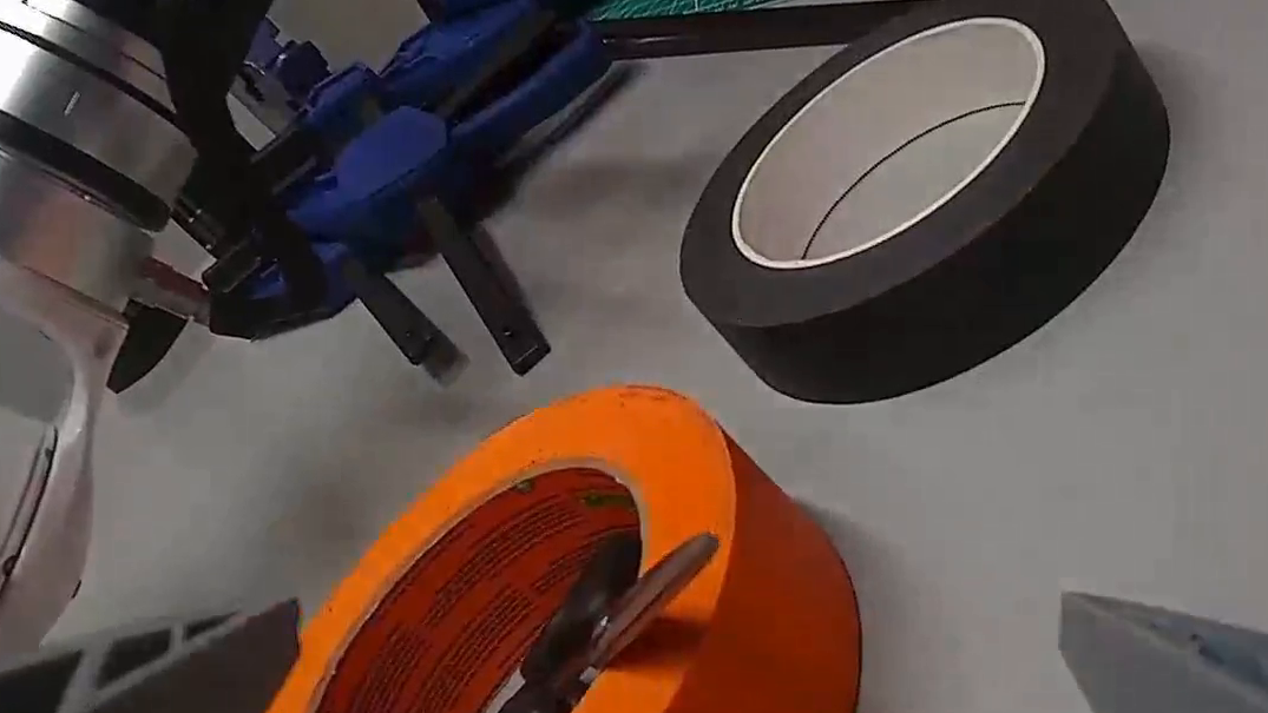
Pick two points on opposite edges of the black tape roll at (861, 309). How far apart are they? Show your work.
Physical size ~ 10.0 cm
Edges: (713, 325), (1144, 67)
Size in the image = sqrt((1144 - 713)**2 + (325 - 67)**2) = 502 px
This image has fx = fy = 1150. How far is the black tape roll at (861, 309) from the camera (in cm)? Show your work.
Distance = focal length * physical size / size in the image = 1150 * 10.0 / 502 = 22.9 cm
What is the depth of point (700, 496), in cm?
18.1
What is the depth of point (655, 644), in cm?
16.4
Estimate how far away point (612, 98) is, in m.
0.480
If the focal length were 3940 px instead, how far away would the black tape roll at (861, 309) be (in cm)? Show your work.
Distance = focal length * physical size / size in the image = 3940 * 10.0 / 502 = 78.5 cm
